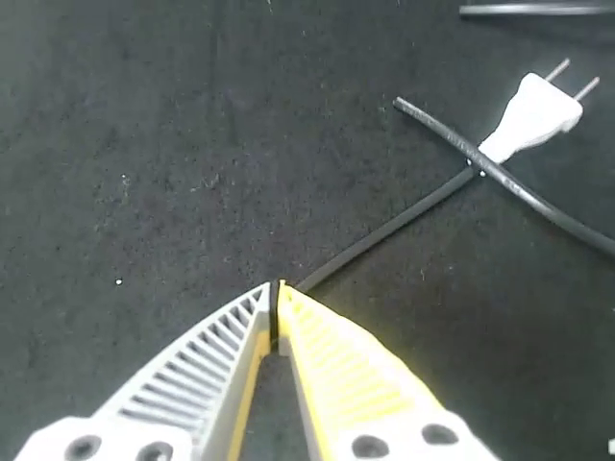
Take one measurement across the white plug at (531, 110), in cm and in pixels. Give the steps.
Actual size ≈ 2.4 cm
Endpoints: (512, 98), (566, 132)
Size in the image = √((566 − 512)² + (132 − 98)²) = 64 px
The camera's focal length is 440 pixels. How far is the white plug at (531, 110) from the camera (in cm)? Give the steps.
Depth = focal length × actual size ÷ size in the image = 440 × 2.4 ÷ 64 = 16.5 cm
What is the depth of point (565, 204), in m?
0.156
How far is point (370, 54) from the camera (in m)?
0.196
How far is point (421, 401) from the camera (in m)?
0.083
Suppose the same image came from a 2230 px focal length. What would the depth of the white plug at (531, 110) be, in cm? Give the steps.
Depth = focal length × actual size ÷ size in the image = 2230 × 2.4 ÷ 64 = 83.6 cm
